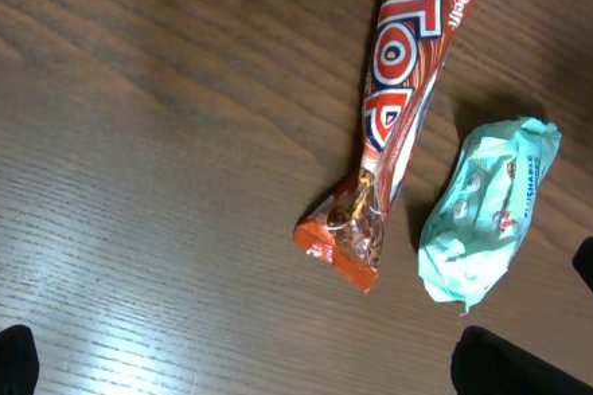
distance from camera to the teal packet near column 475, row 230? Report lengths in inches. The camera is 9.5 inches from the teal packet near column 475, row 230.
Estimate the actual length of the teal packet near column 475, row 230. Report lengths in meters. close to 0.113 meters
